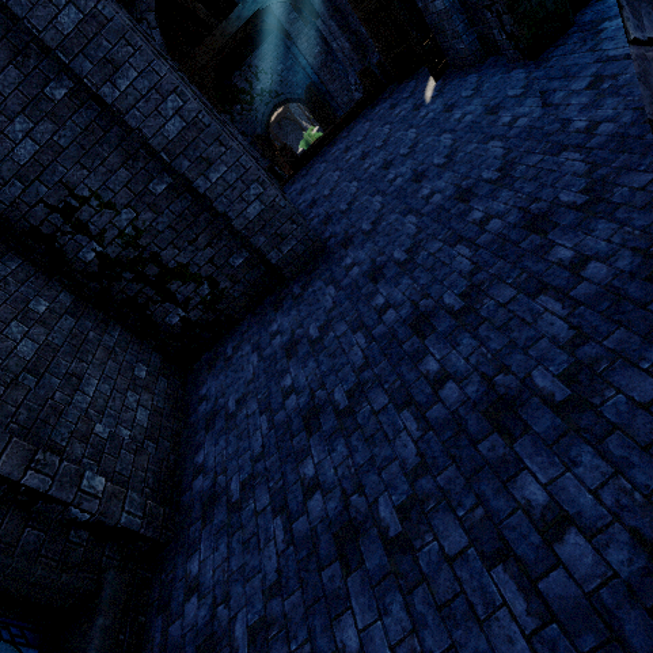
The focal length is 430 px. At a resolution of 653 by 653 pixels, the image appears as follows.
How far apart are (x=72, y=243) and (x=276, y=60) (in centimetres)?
1911

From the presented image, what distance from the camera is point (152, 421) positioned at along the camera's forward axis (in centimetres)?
619

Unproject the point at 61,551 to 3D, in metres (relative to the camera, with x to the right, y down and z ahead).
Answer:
(-2.38, 2.05, 4.19)

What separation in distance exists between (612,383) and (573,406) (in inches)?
11.0

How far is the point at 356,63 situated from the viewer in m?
14.3

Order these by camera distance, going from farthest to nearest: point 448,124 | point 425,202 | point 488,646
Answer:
point 448,124
point 425,202
point 488,646

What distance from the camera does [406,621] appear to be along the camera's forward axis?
2.58 meters

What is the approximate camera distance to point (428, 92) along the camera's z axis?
9.27 meters

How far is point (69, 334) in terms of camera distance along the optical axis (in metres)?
6.19

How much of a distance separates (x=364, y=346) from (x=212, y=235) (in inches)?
144

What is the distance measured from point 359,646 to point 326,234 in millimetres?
6300

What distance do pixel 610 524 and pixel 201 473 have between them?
444 cm

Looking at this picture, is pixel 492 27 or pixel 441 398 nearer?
pixel 441 398

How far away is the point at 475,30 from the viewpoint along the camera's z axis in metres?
7.94

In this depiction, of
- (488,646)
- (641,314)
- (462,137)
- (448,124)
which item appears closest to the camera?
(488,646)

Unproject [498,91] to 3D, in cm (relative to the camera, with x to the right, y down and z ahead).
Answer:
(280, -378, 679)

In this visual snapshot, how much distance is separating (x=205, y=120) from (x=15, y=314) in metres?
3.45

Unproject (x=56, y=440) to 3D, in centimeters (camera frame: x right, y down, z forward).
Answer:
(-276, 118, 476)

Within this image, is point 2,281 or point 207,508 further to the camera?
point 2,281

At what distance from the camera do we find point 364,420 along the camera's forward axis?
3.99 metres

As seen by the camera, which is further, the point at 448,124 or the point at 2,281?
the point at 448,124

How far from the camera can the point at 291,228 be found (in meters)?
7.05

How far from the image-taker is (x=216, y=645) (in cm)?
350
